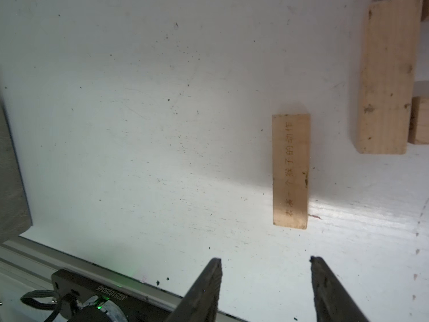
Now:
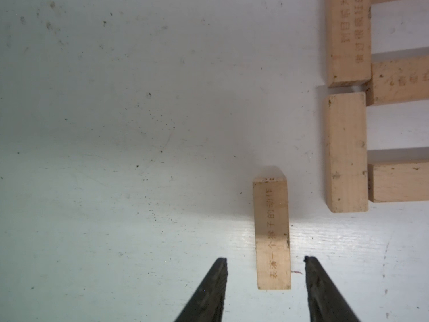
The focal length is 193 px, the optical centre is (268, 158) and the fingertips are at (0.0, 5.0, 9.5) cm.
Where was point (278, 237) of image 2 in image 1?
[296, 175]
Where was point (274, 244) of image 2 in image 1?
[291, 182]
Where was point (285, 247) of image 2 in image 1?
[302, 186]
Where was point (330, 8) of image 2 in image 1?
out of view
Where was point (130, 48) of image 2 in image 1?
out of view
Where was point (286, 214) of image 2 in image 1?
[306, 152]
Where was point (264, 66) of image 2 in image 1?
out of view
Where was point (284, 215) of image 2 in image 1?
[303, 152]
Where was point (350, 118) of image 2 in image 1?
[395, 34]
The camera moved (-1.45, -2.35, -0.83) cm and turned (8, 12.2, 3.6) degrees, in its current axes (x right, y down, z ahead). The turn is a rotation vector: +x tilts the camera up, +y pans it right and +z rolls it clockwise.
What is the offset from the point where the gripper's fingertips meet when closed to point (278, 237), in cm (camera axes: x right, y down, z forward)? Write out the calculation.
In image 1: (296, 175)
Lens distortion: small, but non-square pixels can throw off triangulation
Depth by eye: about 13.4 cm
Right of the camera: about 0.7 cm
Down from the camera: about 5.1 cm
From the fingertips = (right, down, depth) - fingertips = (0.7, 5.1, 13.4) - (0.0, 5.0, 9.5) = (0.7, 0.1, 3.9) cm
Between the fingers? no
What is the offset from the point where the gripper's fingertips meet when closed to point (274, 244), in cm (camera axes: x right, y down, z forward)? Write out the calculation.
In image 1: (291, 182)
Lens distortion: small, but non-square pixels can throw off triangulation
Depth by eye: about 13.5 cm
Right of the camera: about 0.4 cm
Down from the camera: about 5.6 cm
From the fingertips = (right, down, depth) - fingertips = (0.4, 5.6, 13.5) - (0.0, 5.0, 9.5) = (0.4, 0.6, 4.0) cm
Between the fingers? no
